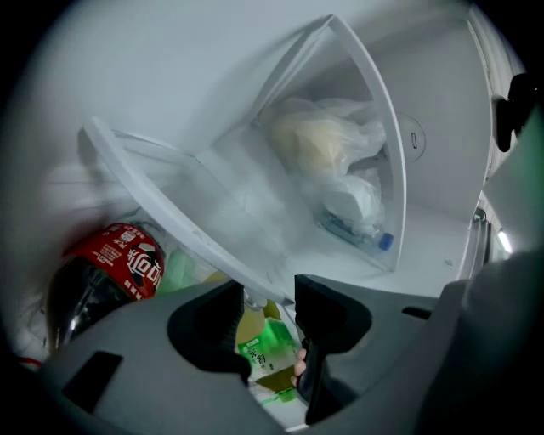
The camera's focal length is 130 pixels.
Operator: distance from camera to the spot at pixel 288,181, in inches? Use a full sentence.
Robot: In this image, the depth of the spot at pixel 288,181 is roughly 14.4 inches.
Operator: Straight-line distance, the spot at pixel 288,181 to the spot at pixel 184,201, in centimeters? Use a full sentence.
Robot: The distance of the spot at pixel 288,181 from the spot at pixel 184,201 is about 28.3 centimeters.
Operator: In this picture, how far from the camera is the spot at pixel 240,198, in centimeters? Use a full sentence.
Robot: The spot at pixel 240,198 is at a depth of 33.0 centimeters.
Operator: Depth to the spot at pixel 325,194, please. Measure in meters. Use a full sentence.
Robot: The spot at pixel 325,194 lies at roughly 0.278 meters from the camera.
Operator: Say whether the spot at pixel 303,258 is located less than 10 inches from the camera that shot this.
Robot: nope
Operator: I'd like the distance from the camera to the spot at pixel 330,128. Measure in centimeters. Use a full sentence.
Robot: The z-distance from the camera to the spot at pixel 330,128 is 17.3 centimeters.
